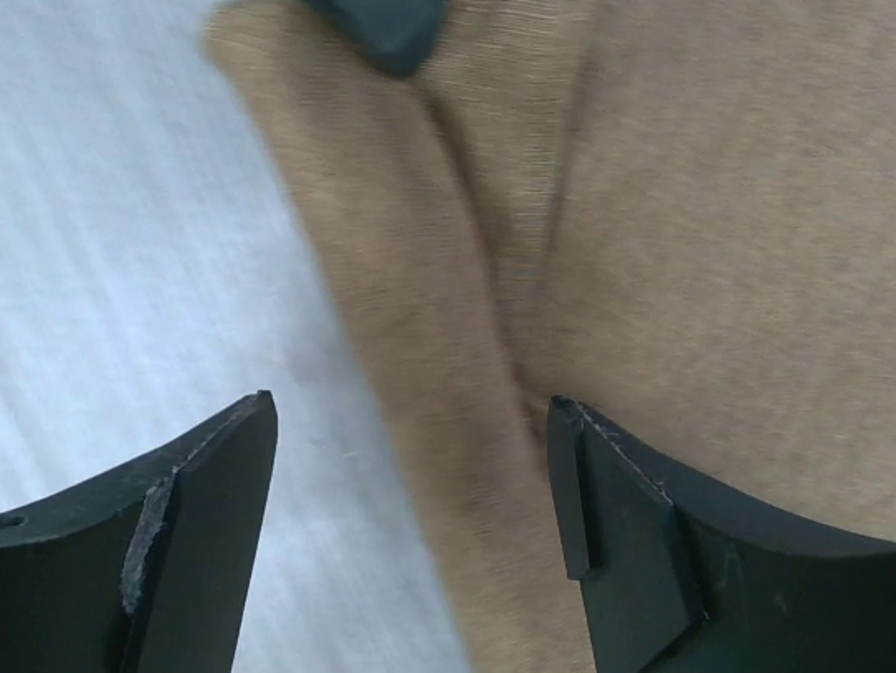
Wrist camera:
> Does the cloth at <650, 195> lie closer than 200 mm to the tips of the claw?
yep
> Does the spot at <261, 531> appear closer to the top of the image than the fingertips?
nope
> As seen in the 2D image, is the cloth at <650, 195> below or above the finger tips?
above
